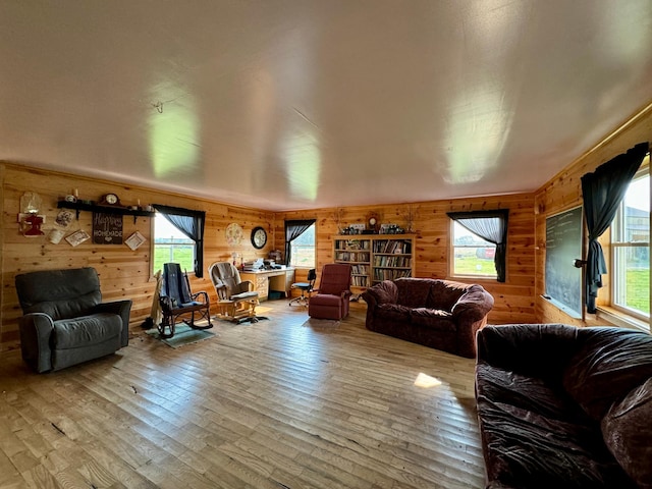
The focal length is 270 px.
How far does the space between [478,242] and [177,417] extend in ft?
17.8

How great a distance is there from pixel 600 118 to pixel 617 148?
481 millimetres

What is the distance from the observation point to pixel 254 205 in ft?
21.1

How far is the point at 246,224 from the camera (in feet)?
21.8

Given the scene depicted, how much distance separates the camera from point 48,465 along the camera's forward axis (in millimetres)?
1692

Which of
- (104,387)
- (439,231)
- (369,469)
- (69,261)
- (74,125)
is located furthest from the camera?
(439,231)

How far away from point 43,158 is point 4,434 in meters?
2.78

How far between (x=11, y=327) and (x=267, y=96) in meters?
4.40

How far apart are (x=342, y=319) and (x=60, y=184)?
4.81 metres

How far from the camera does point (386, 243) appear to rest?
19.5 feet

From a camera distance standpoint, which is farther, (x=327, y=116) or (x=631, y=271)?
(x=631, y=271)

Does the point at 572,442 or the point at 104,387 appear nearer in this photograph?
the point at 572,442

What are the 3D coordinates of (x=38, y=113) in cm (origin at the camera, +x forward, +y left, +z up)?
(199, 214, 97)

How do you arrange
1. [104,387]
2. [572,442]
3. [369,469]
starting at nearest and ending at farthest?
1. [572,442]
2. [369,469]
3. [104,387]

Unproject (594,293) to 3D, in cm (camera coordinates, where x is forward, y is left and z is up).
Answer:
(249, -250, -46)

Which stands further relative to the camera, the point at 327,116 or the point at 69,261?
the point at 69,261

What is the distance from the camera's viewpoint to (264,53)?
134 centimetres

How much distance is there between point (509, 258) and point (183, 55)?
563 cm

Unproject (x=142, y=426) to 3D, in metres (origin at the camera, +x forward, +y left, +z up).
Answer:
(2.06, 1.42, -1.40)

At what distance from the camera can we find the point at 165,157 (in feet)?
9.76

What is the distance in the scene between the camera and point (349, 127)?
2176mm

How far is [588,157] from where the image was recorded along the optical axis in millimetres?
2793

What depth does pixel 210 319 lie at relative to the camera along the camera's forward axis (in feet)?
16.2
